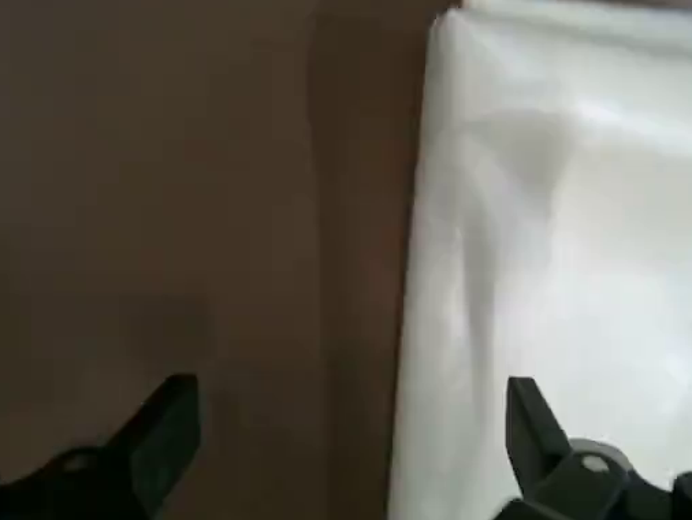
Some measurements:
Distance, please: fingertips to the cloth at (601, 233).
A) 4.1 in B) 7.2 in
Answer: A
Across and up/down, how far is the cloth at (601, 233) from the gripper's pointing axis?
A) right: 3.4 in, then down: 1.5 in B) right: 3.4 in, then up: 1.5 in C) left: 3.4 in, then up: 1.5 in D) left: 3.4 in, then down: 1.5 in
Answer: B
